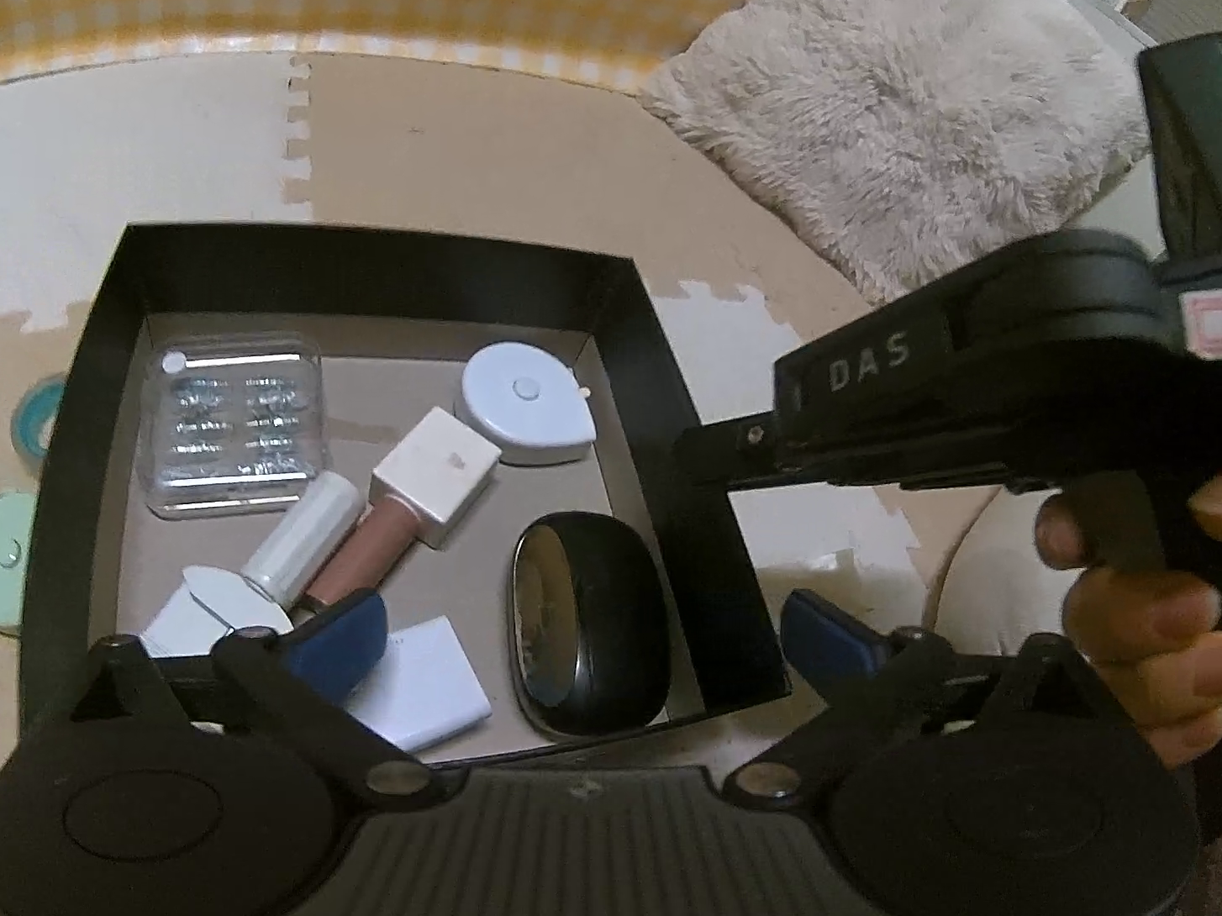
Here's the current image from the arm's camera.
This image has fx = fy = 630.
1. Determine whether the black oval mouse at (x=593, y=623) is wider than 34 mm. Answer yes or no.
Yes.
2. Which sits in front relative to the camera, the round white puck at (x=526, y=404) or the black oval mouse at (x=593, y=623)?
The black oval mouse.
3. Given the black open box at (x=661, y=372) and the shaggy cream cushion at (x=906, y=113), return the one closer to the camera.
The black open box.
4. How far is the white tube at (x=308, y=529) from me, looking through this camera? I need it in mm. No need to be exact.
About 178 mm.
